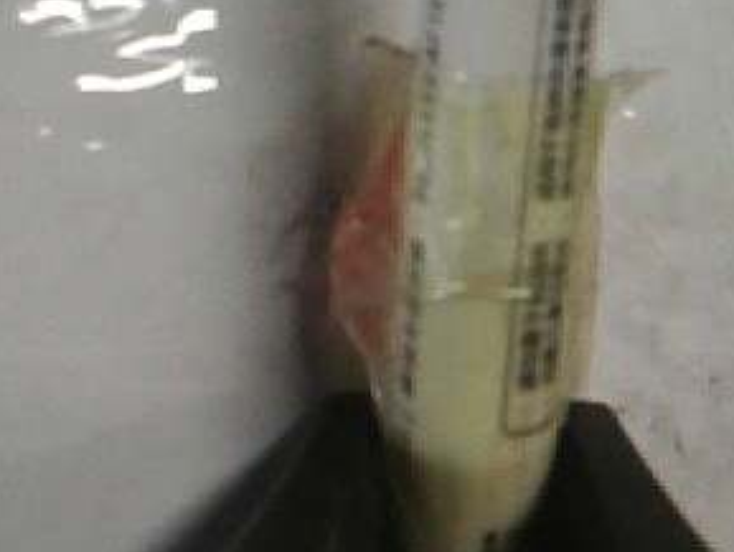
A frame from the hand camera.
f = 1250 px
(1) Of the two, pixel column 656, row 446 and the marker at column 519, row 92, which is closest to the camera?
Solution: It looks like the marker at column 519, row 92 is nearer.
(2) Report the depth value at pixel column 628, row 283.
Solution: Looks like 0.137 meters.
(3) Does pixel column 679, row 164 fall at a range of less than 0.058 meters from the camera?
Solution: No.
